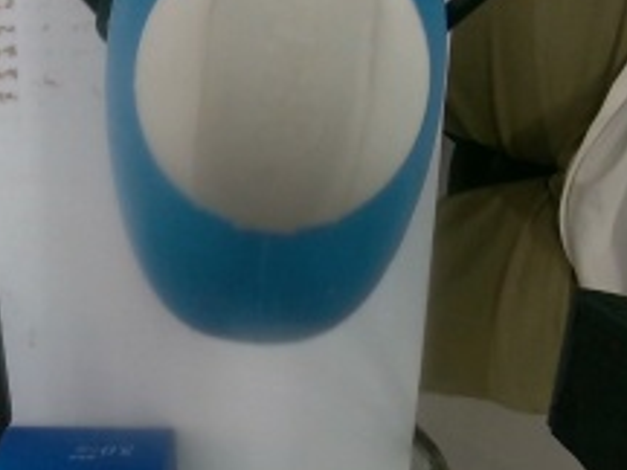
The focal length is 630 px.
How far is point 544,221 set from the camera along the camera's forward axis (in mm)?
482

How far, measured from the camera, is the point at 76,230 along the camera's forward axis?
329 millimetres

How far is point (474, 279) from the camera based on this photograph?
48.1 cm

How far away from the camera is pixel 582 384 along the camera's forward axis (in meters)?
0.092

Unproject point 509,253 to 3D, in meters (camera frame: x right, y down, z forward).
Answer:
(0.137, 0.014, 0.478)

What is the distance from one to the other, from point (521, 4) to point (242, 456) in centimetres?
33.5

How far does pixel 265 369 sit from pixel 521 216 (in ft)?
0.786

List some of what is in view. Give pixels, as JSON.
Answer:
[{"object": "cap", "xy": [283, 82]}]

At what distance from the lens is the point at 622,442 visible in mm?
85

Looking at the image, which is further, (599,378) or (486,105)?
(486,105)

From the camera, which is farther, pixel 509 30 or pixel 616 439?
pixel 509 30

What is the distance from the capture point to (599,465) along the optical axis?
3.50 inches

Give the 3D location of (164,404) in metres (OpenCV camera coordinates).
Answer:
(-0.086, 0.098, 0.351)

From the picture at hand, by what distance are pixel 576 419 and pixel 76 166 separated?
0.948 feet

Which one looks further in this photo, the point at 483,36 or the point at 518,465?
the point at 518,465

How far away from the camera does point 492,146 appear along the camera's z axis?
0.521 m

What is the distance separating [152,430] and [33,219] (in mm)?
137

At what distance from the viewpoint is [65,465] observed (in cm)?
30.6
